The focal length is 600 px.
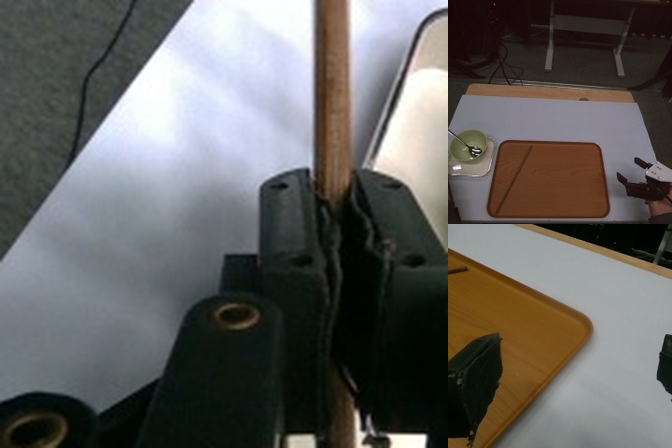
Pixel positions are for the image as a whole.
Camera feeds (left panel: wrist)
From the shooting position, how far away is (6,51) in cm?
80.1

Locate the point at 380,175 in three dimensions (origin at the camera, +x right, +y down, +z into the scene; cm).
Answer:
(2.6, -0.8, 10.0)

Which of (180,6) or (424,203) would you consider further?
(180,6)

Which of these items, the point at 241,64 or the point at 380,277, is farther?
the point at 241,64

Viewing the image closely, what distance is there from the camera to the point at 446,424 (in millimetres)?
73

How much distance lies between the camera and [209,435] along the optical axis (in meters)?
0.06

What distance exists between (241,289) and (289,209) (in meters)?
0.01

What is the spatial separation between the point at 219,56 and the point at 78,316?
6.8 cm

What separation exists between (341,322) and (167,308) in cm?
3.6

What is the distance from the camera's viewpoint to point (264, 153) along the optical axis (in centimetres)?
13.4

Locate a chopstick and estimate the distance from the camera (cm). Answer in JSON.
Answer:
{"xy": [330, 48], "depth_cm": 10.2}

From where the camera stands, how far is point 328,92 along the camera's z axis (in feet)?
0.33

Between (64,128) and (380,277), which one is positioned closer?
(380,277)

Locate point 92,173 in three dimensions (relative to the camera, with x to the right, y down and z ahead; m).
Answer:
(-0.024, -0.010, 0.115)

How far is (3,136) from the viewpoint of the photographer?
765mm

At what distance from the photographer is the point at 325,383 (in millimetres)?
80

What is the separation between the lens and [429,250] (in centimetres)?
7.9
